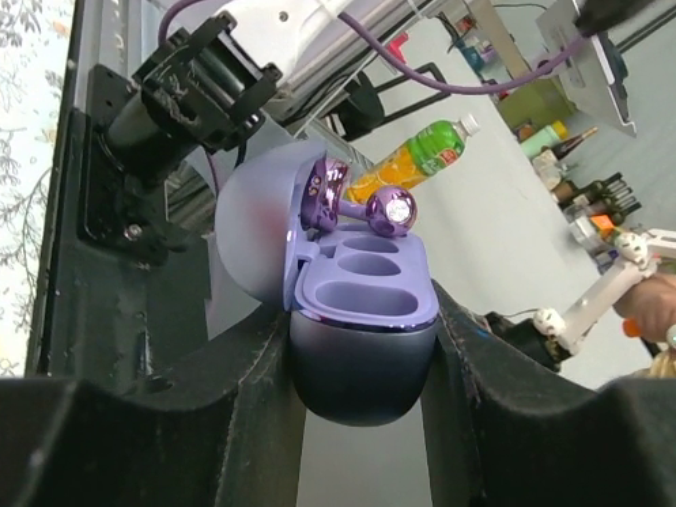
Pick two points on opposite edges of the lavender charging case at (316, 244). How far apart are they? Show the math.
True size ≈ 6.1 cm
Edge pixels: (264, 154), (411, 406)
Apparent size = √((411 − 264)² + (406 − 154)²) = 292 px
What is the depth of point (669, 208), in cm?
230.6
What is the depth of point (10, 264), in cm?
31.1
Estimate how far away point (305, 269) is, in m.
0.108
